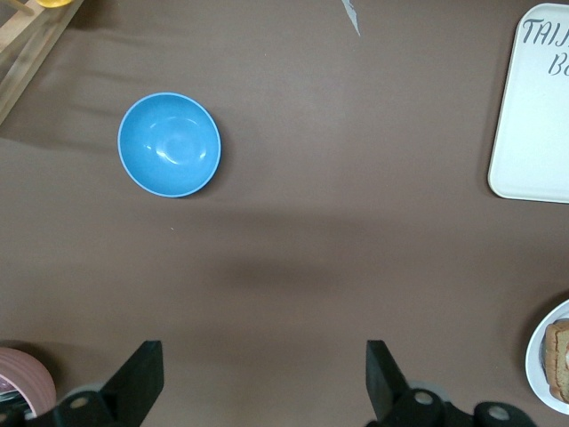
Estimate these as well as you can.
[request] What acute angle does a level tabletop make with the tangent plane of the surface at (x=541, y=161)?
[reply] about 0 degrees
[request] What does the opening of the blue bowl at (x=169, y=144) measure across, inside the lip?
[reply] about 12.3 centimetres
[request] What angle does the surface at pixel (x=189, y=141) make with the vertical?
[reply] about 83 degrees
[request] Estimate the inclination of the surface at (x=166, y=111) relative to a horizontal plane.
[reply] about 43 degrees
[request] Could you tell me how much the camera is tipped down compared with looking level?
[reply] about 79 degrees
